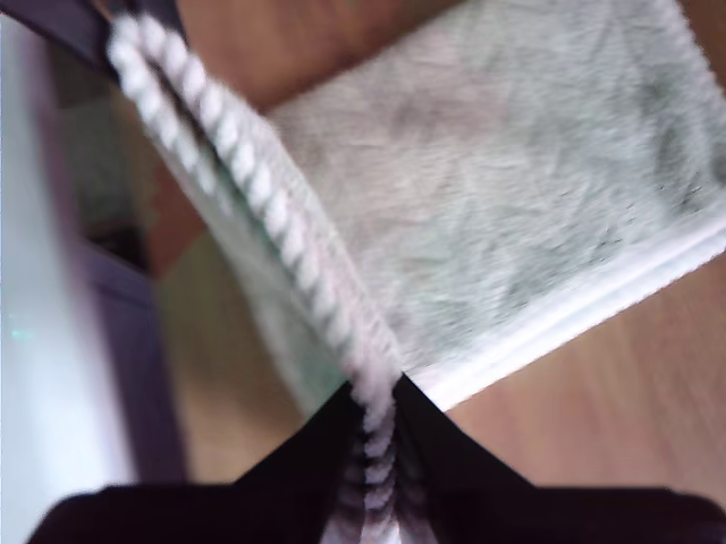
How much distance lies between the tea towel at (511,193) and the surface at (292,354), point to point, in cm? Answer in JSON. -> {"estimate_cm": 10.5}
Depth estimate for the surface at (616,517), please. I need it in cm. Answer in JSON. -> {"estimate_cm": 5.3}
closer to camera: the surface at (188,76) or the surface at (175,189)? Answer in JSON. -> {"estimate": "surface at (188,76)"}
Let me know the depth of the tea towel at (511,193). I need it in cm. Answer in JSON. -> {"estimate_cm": 19.8}
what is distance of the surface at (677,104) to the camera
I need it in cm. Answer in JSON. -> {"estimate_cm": 20.4}
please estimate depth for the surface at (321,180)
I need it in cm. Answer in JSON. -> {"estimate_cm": 19.6}
